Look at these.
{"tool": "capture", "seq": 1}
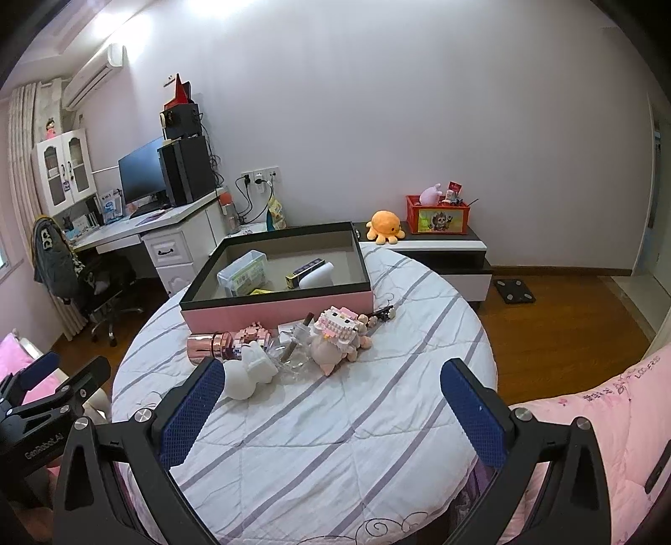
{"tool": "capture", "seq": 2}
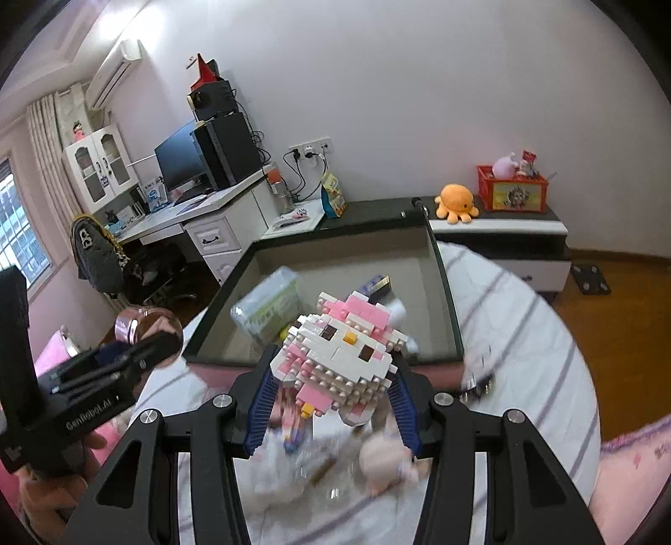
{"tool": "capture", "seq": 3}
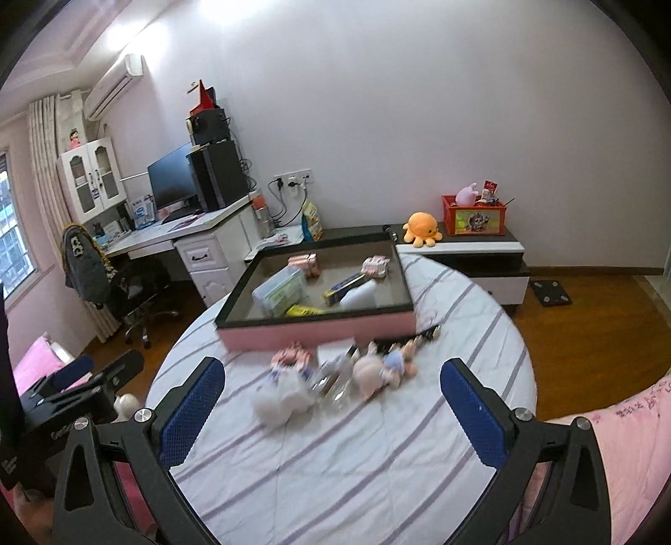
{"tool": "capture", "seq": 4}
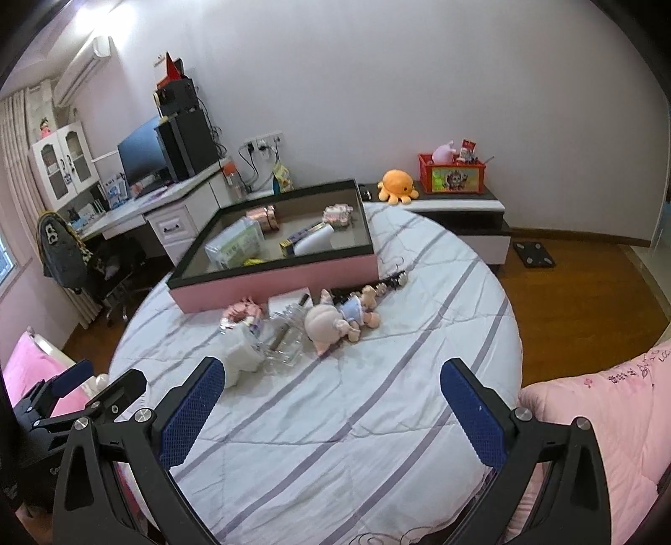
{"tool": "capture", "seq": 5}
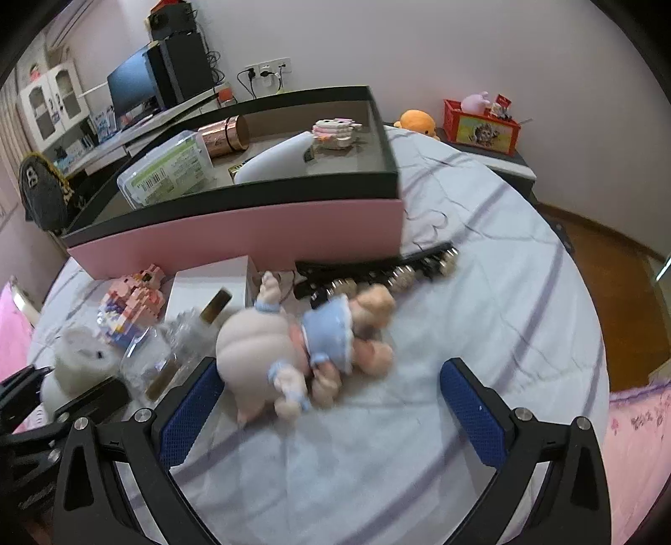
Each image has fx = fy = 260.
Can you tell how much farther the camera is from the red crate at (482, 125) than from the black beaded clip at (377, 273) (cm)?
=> 64.8
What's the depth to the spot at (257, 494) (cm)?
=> 8.1
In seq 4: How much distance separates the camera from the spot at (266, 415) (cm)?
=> 20.7
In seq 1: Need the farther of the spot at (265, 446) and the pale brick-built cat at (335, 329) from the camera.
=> pale brick-built cat at (335, 329)
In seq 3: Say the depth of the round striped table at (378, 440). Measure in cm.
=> 22.3
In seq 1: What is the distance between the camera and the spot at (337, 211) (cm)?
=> 150.8
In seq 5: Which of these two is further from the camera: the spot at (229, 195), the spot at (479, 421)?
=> spot at (229, 195)
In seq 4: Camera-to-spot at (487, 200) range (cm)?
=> 104.8
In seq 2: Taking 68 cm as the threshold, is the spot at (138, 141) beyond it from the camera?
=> Yes
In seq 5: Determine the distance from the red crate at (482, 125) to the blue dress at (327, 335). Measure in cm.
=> 115.5
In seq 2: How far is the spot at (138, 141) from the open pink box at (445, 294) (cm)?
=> 246.2
